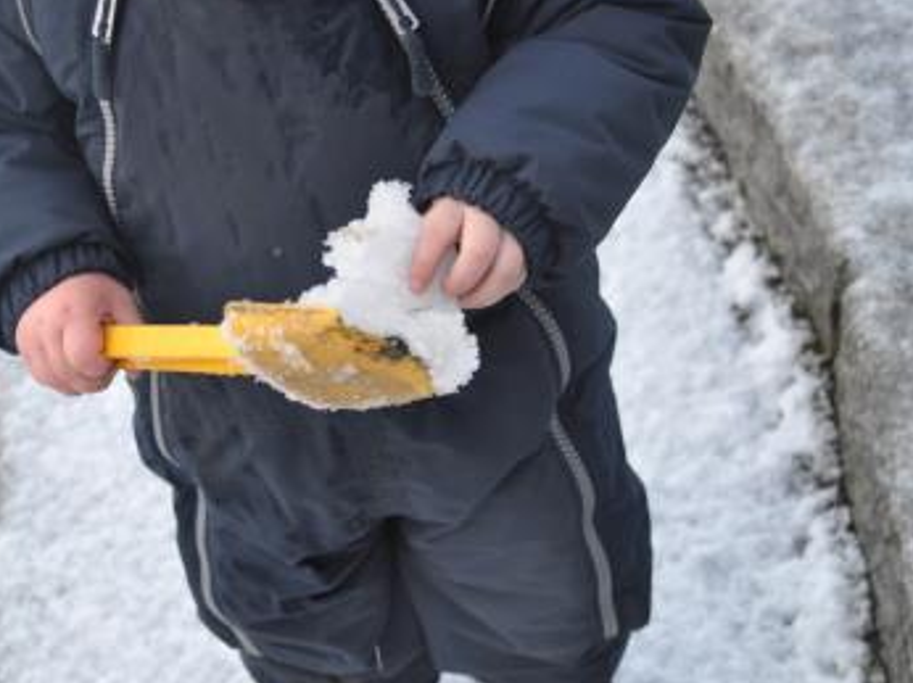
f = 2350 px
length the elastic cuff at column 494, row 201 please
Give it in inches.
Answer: Roughly 3.0 in.
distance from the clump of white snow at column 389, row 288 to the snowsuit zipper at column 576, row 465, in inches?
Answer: Roughly 9.3 in.
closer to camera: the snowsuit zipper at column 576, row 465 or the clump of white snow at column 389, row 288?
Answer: The clump of white snow.
